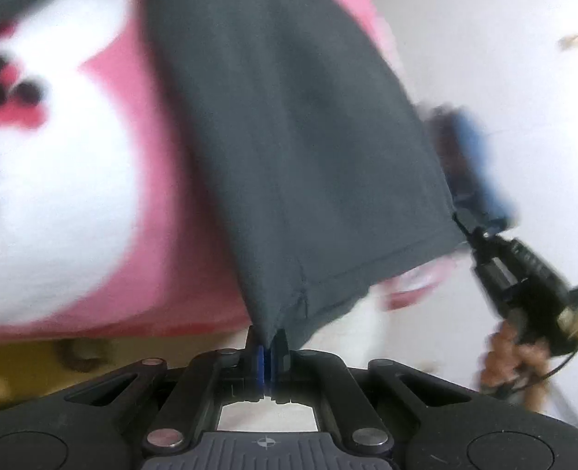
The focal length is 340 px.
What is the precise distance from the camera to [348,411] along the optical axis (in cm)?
6.8

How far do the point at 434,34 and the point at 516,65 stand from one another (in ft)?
1.399

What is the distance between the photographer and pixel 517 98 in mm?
1157

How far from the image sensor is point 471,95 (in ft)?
4.168

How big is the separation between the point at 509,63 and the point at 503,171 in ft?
1.748

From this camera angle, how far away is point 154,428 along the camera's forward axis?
58 millimetres

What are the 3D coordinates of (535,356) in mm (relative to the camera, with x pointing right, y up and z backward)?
(237, -109, -252)

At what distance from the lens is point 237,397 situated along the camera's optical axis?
92 millimetres

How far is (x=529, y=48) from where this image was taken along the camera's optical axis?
111.9cm

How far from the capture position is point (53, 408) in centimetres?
5.6

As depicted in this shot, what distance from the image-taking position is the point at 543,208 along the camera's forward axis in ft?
3.563

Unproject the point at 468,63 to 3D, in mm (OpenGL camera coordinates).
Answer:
(819, 784, -1280)

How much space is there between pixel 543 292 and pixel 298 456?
0.296 m

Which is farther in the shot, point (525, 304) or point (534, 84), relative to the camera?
point (534, 84)

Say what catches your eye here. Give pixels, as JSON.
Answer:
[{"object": "dark grey garment", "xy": [290, 147]}]

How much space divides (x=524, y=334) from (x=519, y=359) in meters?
0.026

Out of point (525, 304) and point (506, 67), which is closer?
point (525, 304)

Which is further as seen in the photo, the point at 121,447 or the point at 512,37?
the point at 512,37
